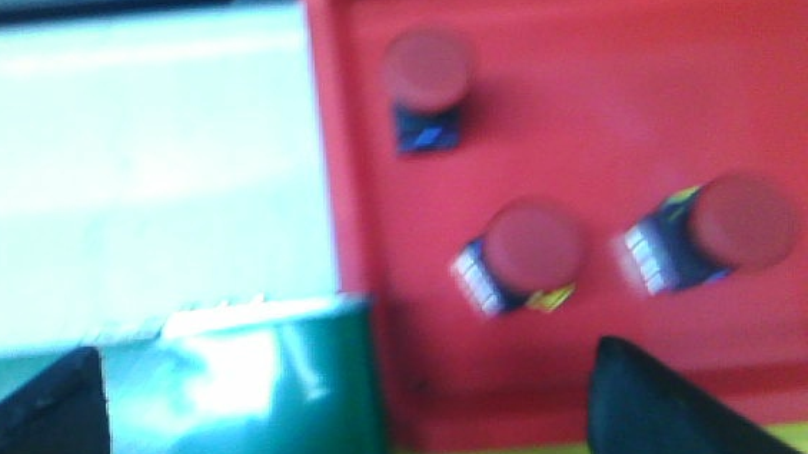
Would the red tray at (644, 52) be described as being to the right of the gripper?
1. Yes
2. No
1
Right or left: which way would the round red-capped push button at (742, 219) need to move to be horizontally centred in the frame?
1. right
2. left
2
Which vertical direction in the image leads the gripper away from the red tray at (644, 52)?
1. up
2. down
2
